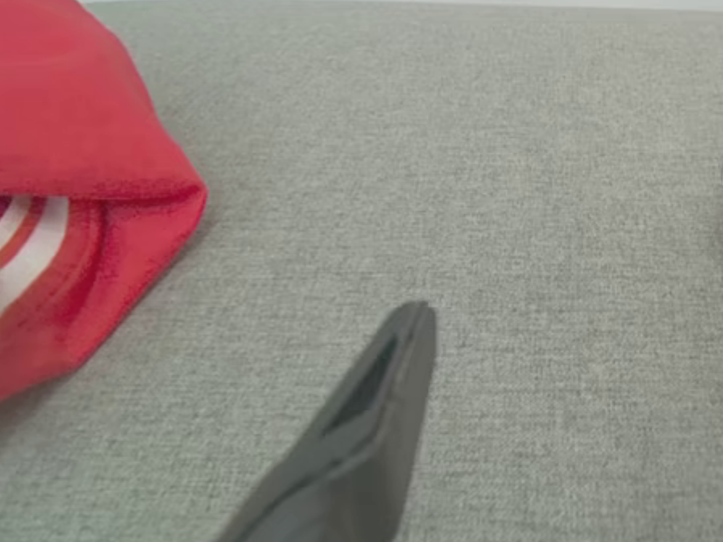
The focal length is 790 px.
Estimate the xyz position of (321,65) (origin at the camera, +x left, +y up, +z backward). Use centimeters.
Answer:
(1.6, 9.3, -37.5)

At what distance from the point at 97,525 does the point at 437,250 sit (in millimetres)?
116

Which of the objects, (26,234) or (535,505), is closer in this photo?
(535,505)

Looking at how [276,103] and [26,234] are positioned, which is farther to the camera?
[276,103]

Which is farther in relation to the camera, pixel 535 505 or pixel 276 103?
pixel 276 103

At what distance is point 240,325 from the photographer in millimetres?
236

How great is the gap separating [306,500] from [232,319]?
0.163 metres

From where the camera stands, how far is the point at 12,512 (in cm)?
20.4

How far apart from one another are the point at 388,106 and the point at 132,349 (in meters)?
0.147

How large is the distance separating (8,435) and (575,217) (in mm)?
167

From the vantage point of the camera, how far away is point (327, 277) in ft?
0.803

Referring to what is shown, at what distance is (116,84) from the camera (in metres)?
0.279

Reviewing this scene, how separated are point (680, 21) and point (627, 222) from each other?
8.11 inches

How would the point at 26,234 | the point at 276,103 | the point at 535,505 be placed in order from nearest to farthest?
the point at 535,505 < the point at 26,234 < the point at 276,103

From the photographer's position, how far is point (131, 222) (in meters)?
0.260

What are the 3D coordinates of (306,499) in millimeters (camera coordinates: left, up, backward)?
(5, -22, -78)

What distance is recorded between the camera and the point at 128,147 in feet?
0.849

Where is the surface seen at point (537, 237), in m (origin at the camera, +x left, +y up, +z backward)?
(-0.055, 0.011, -0.244)

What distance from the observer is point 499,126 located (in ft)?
0.991

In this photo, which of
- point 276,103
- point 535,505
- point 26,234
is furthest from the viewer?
point 276,103

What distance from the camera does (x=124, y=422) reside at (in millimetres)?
216

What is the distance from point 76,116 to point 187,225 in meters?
0.044

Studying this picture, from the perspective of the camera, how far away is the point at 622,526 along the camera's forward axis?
0.547 ft
